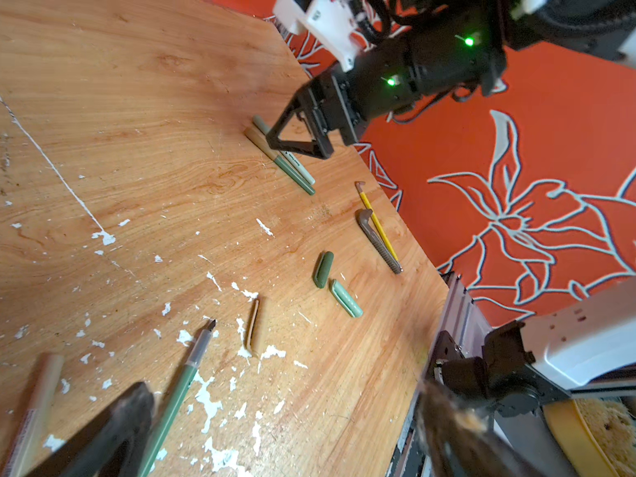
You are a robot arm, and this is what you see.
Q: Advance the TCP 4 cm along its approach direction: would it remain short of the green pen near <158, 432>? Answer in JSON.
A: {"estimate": true}
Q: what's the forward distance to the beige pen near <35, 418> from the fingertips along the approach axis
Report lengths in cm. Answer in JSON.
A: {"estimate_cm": 4.4}
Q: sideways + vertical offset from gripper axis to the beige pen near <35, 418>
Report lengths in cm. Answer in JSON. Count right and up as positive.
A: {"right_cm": -14.9, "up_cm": -7.9}
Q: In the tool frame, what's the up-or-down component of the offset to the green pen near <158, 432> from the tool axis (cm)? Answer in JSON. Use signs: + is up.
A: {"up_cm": -12.0}
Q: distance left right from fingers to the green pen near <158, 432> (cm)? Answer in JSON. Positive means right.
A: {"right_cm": -9.0}
